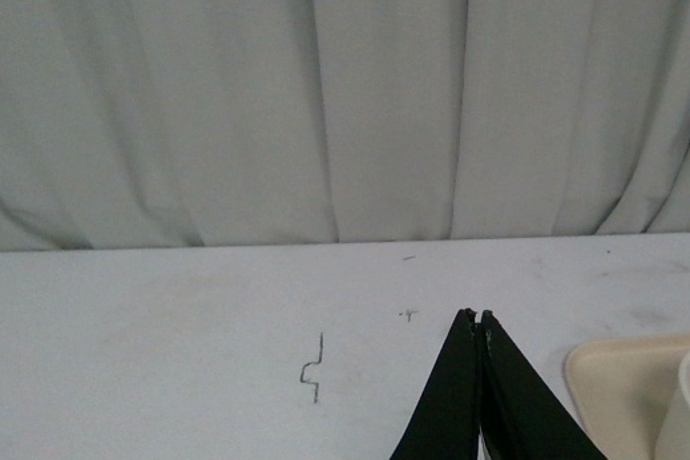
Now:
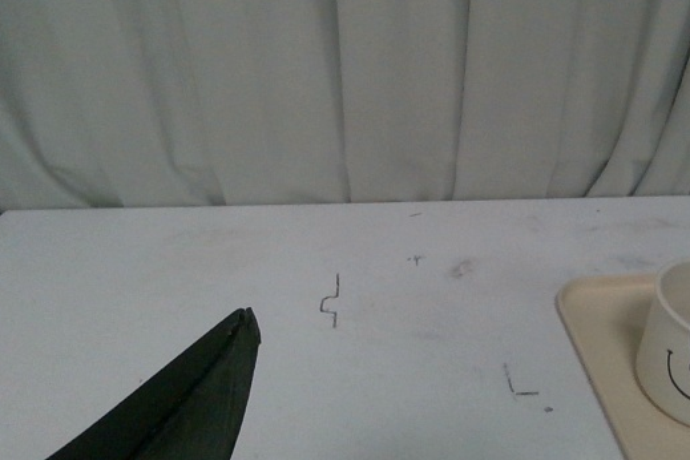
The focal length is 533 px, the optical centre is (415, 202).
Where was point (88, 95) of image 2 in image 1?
[43, 136]
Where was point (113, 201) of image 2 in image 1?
[82, 243]
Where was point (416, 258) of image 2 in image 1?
[409, 313]
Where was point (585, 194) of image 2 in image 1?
[594, 232]
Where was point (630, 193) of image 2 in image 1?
[644, 230]
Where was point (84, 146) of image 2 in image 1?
[45, 188]
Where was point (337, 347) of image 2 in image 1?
[317, 429]
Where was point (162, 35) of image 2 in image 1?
[123, 71]
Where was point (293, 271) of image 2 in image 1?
[272, 330]
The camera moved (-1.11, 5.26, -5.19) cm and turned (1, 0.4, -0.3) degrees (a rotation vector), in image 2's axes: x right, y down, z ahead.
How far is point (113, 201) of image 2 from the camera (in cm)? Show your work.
In image 1: (82, 243)
Lens distortion: small
Without the rotation = (82, 243) rotated by (-1, -0.4, 0.3) degrees = (76, 251)
Disparity in y = 251 - 201 = 50 px
Pixels from centre = 251 - 202 = 49 px
Depth = (focal length × move down - pixels from centre × move ahead) / disparity = (533 × 5.26 - 49 × (-5.19)) / 50 = (2803.58 - (-254.31)) / 50 = 3057.89 / 50 = 61.2 cm
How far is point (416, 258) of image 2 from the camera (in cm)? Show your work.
In image 1: (409, 313)
Lens distortion: small
Without the rotation = (409, 313) rotated by (-1, -0.4, 0.3) degrees = (405, 323)
Disparity in y = 323 - 258 = 65 px
Pixels from centre = 323 - 202 = 121 px
Depth = (focal length × move down - pixels from centre × move ahead) / disparity = (533 × 5.26 - 121 × (-5.19)) / 65 = (2803.58 - (-627.99)) / 65 = 3431.57 / 65 = 52.8 cm
